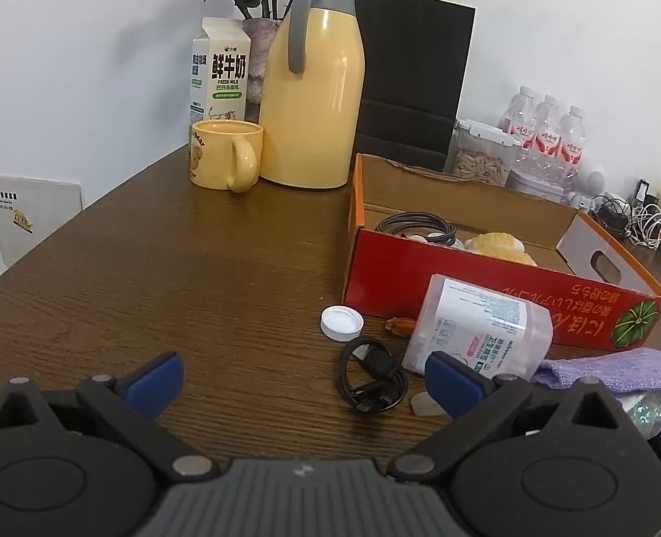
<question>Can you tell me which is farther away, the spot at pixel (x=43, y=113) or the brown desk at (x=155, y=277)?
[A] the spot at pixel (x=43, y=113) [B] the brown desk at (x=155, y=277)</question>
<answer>[A] the spot at pixel (x=43, y=113)</answer>
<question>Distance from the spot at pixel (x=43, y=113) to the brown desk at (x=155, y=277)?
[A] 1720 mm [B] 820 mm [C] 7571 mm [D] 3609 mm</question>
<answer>[B] 820 mm</answer>
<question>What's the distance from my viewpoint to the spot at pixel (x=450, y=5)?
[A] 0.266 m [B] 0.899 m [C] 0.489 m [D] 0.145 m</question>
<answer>[C] 0.489 m</answer>
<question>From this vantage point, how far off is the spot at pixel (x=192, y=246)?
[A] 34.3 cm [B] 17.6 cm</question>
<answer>[A] 34.3 cm</answer>
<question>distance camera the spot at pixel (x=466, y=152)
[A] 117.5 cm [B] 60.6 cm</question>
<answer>[B] 60.6 cm</answer>
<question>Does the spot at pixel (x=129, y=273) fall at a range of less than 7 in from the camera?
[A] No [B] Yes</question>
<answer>[A] No</answer>
